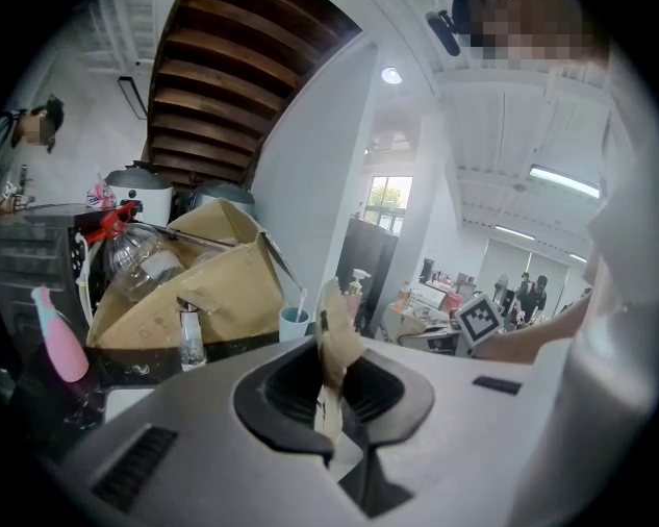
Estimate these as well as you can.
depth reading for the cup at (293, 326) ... 37.3 centimetres
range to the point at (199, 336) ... 26.7 centimetres
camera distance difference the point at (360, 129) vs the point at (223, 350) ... 34.3 centimetres
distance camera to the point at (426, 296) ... 147.9 centimetres
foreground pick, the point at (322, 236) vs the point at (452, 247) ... The point at (322, 236)
